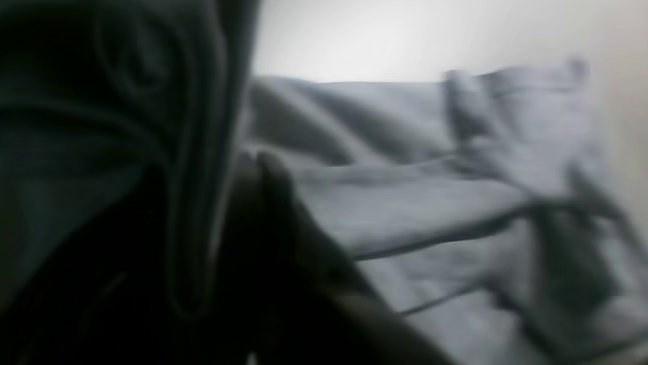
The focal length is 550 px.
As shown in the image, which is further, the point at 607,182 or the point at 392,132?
the point at 607,182

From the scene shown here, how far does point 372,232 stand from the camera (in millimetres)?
303

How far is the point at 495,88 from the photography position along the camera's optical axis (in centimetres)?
44.5

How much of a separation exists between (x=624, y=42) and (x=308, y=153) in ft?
1.58

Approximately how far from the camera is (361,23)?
372 mm

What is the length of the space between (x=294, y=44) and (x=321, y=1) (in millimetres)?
47

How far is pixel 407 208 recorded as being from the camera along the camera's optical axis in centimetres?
32.8

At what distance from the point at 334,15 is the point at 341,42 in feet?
0.06

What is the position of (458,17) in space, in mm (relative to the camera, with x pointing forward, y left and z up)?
(451, -97, 124)

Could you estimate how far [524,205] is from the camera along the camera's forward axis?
40.9 cm

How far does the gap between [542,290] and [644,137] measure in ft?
0.92

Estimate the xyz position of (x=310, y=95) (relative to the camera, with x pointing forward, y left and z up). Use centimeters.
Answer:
(31.4, 0.9, 4.8)

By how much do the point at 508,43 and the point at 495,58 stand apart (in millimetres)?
29

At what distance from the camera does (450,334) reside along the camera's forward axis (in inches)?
12.65

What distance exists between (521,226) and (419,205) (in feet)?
0.32

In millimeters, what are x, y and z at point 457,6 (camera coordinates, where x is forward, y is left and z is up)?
(455, -97, 133)

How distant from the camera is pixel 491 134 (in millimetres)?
416

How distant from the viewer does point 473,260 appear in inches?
13.87

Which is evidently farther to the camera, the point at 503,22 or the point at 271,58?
the point at 503,22

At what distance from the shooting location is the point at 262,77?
0.29 m
